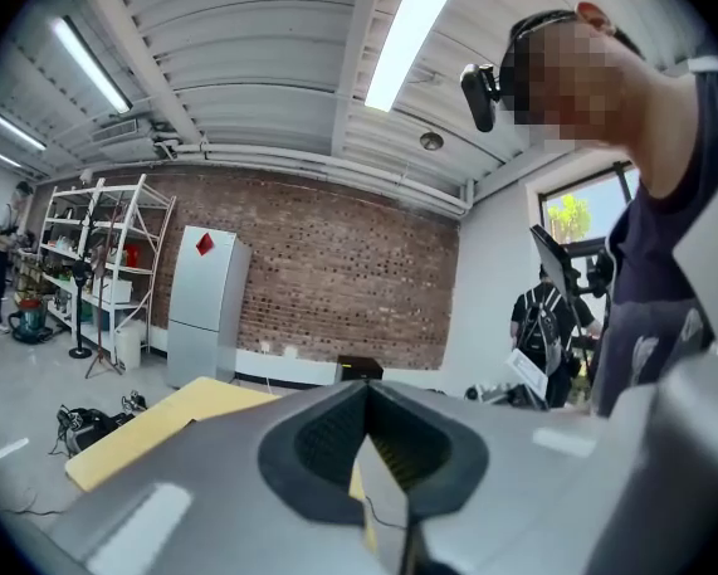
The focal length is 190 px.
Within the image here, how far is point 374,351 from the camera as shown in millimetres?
2220

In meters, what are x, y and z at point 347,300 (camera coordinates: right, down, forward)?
(-0.131, 0.146, 2.175)

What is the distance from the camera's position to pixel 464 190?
85.74 inches

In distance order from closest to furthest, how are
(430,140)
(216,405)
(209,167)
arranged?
(216,405) < (430,140) < (209,167)

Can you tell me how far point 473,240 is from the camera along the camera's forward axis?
2.23 meters

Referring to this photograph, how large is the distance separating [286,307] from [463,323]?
2.15 meters

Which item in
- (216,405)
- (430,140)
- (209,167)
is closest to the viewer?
(216,405)

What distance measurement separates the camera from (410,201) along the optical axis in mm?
2318

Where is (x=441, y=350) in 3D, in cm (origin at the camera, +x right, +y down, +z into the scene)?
(114.3, 87.1, 241.2)

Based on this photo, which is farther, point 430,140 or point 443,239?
point 443,239

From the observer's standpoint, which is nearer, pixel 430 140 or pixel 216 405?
pixel 216 405

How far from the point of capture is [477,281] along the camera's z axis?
208.4 cm

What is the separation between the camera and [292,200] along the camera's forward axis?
207.5 cm

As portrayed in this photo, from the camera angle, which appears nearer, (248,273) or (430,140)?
(430,140)

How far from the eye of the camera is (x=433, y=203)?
83.83 inches

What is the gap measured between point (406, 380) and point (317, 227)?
223.4 centimetres

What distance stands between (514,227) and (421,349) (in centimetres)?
182.4

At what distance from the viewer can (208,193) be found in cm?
186.4

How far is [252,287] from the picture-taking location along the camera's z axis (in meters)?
1.95

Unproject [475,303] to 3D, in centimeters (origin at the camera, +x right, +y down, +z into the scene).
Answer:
(140.3, 19.8, 205.1)

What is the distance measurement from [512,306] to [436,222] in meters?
1.49

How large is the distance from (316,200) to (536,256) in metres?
2.43

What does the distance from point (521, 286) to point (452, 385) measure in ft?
4.85
